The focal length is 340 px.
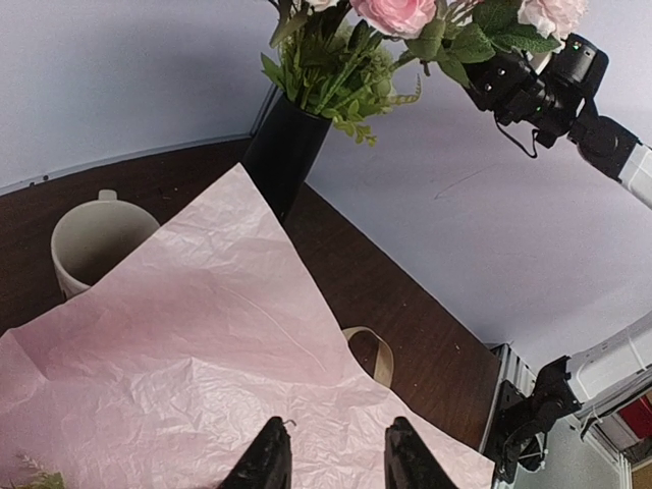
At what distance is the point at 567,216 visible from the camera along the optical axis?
504 millimetres

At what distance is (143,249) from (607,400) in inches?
33.74

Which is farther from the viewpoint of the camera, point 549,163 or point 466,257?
point 466,257

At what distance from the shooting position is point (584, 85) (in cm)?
25.5

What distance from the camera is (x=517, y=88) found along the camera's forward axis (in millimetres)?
264

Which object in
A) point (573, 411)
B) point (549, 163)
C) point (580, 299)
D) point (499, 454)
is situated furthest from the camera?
point (580, 299)

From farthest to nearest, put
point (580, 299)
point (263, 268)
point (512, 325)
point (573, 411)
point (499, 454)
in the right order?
point (512, 325), point (580, 299), point (499, 454), point (573, 411), point (263, 268)

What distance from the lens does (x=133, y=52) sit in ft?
1.23

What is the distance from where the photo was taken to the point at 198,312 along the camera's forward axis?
0.25 metres

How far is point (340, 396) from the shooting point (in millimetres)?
376

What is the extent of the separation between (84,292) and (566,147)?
65.8 centimetres

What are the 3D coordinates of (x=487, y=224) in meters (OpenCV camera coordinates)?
(0.283, -0.056, 0.589)

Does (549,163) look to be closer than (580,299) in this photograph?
Yes

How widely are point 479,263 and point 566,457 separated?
439mm

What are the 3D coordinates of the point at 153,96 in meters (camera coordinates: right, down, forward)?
(-0.294, -0.257, 0.462)

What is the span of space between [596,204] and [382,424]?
50.1 centimetres

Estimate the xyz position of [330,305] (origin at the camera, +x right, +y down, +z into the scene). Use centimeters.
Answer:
(-0.6, 7.2, 48.5)

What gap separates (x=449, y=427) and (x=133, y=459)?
39.6 cm

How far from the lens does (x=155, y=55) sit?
409 mm

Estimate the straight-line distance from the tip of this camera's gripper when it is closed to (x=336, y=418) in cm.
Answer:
29.2

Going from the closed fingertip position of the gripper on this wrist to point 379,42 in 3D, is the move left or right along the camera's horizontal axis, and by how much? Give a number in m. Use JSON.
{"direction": "right", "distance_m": 0.042}

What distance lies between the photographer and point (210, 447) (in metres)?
0.27

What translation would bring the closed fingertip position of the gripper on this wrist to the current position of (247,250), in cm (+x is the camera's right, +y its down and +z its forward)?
(-6.4, -5.6, 14.9)

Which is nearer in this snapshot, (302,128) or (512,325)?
(302,128)

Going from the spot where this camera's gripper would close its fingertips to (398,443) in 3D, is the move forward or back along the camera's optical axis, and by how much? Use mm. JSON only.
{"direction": "back", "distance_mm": 18}

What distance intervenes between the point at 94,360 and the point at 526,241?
65.6 cm

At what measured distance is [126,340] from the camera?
0.24m
